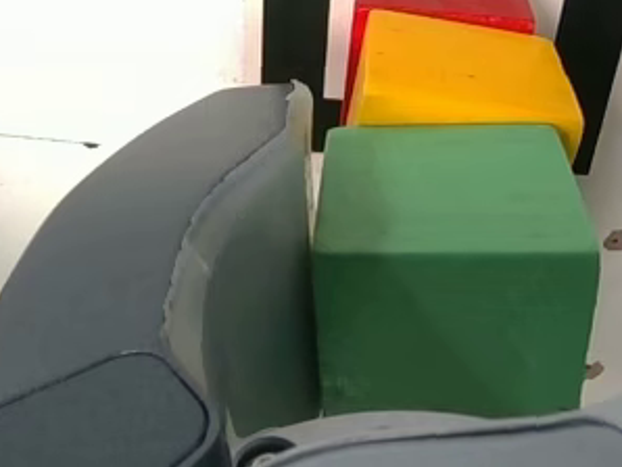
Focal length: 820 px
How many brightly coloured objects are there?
There are three brightly coloured objects.
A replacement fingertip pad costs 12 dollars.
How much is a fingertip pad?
12 dollars
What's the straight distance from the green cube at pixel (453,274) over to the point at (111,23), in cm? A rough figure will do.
~15 cm
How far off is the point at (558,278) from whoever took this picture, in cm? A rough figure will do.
~12 cm
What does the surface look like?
White with black markings
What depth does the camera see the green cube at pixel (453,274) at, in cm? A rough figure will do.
~12 cm
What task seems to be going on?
Picking up or stacking blocks
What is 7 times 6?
7 times 6 is 42.
